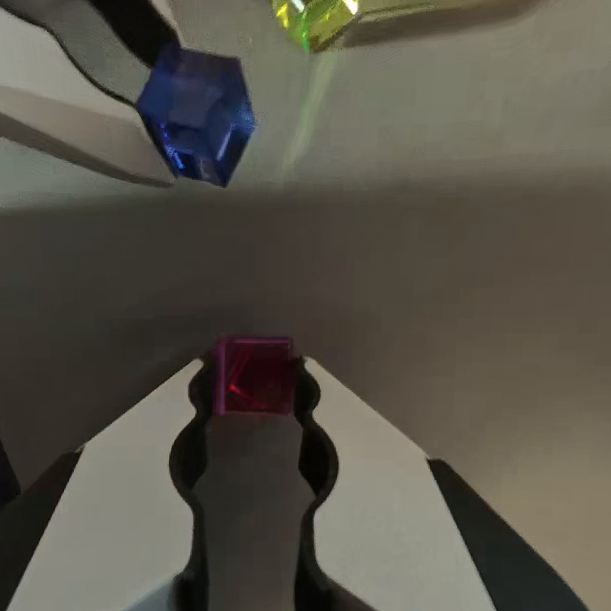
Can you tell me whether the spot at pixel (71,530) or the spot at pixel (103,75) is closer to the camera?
Pretty sure it's the spot at pixel (71,530).

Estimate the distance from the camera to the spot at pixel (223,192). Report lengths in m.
Its depth is about 0.223 m.

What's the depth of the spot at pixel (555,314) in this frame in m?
Its depth is about 0.204 m.

